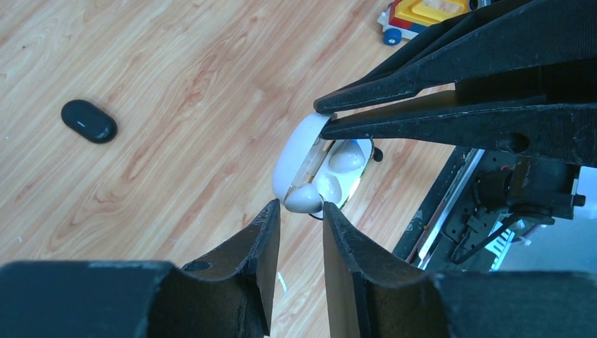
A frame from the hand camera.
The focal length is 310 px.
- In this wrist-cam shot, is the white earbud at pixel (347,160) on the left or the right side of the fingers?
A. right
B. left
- A
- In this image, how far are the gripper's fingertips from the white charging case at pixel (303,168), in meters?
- 0.019 m
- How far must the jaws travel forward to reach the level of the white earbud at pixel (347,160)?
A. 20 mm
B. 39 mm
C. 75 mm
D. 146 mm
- A
